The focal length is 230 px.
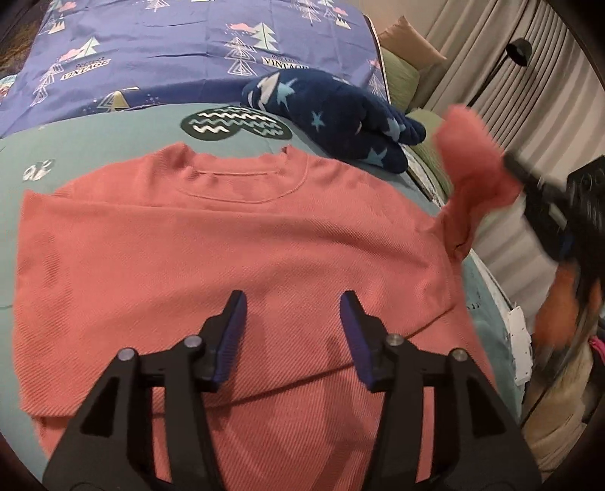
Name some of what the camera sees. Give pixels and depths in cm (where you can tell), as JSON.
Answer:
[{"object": "navy star-patterned garment", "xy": [333, 113], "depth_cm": 24.7}, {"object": "purple tree-print sheet", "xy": [170, 49]}, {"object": "pink sweater", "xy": [235, 242], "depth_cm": 15.1}, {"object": "teal blanket", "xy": [95, 151]}]

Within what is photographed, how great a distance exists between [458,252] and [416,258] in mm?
82

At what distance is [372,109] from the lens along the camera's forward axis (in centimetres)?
24.5

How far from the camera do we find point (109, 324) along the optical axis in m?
0.088

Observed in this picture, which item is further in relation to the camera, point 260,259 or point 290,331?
point 260,259

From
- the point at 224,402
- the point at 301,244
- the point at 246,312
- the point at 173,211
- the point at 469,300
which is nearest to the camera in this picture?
the point at 224,402

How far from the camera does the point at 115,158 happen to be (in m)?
0.159

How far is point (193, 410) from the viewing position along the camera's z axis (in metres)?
0.047

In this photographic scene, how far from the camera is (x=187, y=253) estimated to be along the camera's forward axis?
0.436ft

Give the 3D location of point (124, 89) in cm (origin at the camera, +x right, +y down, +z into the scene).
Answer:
(-33.3, -29.7, 29.9)

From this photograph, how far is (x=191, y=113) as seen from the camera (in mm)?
250

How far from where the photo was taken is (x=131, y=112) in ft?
0.710

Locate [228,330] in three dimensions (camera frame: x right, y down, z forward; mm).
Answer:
(-26, 38, 88)

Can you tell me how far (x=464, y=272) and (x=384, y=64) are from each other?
1046 mm

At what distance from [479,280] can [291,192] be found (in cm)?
35.5

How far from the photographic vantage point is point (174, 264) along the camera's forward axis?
4.93 inches

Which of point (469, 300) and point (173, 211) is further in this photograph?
point (469, 300)

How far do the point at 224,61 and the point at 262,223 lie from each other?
0.549 metres
